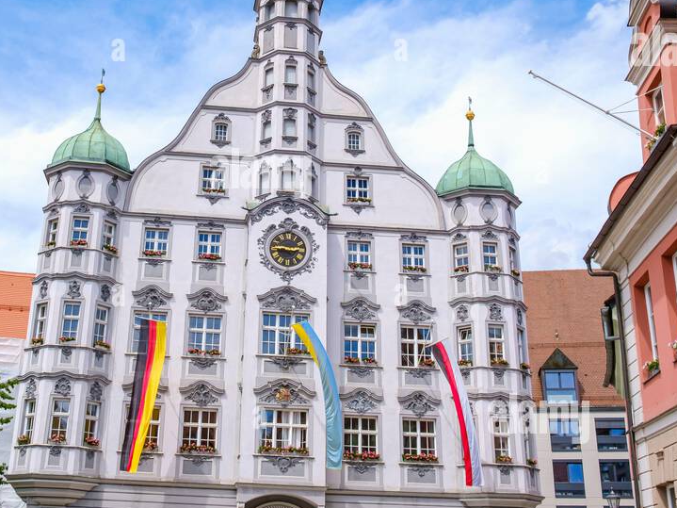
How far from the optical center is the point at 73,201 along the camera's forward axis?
40.7m

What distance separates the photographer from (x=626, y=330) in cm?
2049

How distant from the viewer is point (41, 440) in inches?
1451

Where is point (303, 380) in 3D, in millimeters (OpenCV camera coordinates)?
(-1557, 5500, 39582)

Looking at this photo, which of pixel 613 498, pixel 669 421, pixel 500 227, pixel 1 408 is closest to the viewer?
pixel 669 421

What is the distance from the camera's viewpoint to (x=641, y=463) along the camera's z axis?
19168mm

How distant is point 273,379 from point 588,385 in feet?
113

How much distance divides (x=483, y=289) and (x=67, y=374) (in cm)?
1903

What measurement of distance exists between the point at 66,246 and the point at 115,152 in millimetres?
5702

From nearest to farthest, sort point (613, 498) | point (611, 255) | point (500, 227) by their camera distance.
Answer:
point (611, 255) → point (500, 227) → point (613, 498)

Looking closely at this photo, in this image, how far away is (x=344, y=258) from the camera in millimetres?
42630

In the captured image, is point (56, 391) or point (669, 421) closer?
point (669, 421)

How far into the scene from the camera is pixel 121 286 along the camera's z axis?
132 feet

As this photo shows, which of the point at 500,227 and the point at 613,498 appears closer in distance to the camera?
the point at 500,227

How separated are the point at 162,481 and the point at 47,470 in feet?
15.6

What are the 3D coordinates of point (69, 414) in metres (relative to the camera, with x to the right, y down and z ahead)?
(-11.37, 6.76, 37.43)

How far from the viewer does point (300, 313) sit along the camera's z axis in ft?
133

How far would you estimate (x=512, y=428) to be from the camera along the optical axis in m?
40.5

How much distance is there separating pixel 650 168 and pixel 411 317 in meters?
25.1

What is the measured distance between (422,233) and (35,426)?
19.7 meters

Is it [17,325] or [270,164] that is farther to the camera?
[17,325]

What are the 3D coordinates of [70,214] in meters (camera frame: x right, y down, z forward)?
(-12.35, -1.81, 40.48)

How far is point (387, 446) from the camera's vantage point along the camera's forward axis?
130 ft
